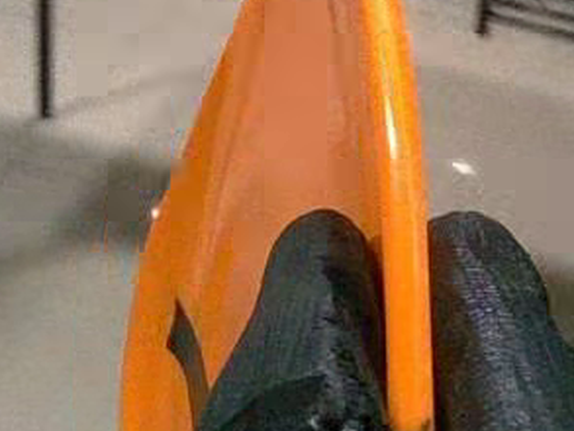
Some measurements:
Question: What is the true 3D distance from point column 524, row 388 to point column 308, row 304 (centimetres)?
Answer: About 1.9 centimetres, straight-line.

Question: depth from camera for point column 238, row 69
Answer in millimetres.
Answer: About 175 millimetres.

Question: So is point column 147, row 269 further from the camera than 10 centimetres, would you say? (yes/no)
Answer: Yes

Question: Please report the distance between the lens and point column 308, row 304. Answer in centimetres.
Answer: Roughly 6.9 centimetres from the viewpoint.

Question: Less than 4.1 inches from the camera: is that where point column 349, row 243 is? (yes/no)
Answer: Yes

